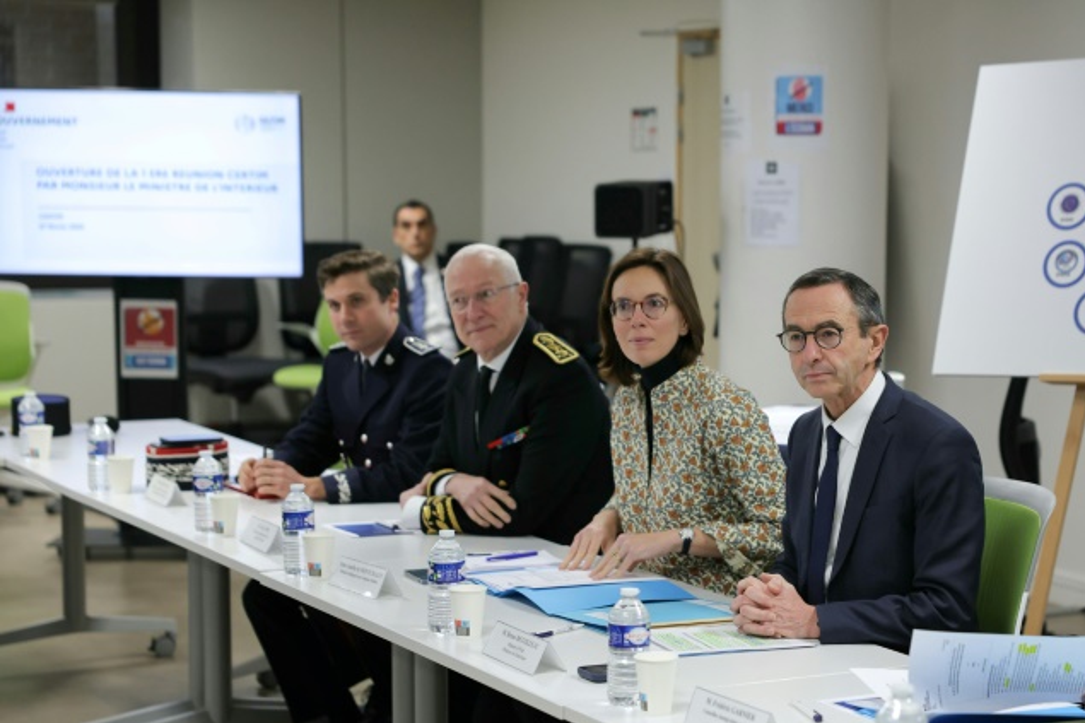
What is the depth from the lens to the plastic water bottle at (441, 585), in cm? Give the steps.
Edges: (448, 529), (441, 634)
Actual span across the view ≈ 19.7 cm
Span in pixels = √((448 − 441)² + (634 − 529)²) = 105 px
Focal length ≈ 1630 px
Distance from the camera = focal length × actual span ÷ span in pixels = 1630 × 19.7 ÷ 105 = 305.8 cm
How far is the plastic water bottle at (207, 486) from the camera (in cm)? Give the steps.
Edges: (206, 448), (211, 530)
Actual span across the view ≈ 21.0 cm
Span in pixels = √((211 − 206)² + (530 − 448)²) = 82 px
Distance from the camera = focal length × actual span ÷ span in pixels = 1630 × 21.0 ÷ 82 = 417.4 cm
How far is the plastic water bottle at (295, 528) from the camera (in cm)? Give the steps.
Edges: (297, 483), (297, 575)
Actual span across the view ≈ 20.4 cm
Span in pixels = 575 − 483 = 92 px
Distance from the camera = focal length × actual span ÷ span in pixels = 1630 × 20.4 ÷ 92 = 361.4 cm
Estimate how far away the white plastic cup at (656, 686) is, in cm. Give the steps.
Edges: (657, 649), (650, 714)
Actual span across the view ≈ 9.7 cm
Span in pixels = √((657 − 650)² + (714 − 649)²) = 65 px
Distance from the camera = focal length × actual span ÷ span in pixels = 1630 × 9.7 ÷ 65 = 243.2 cm
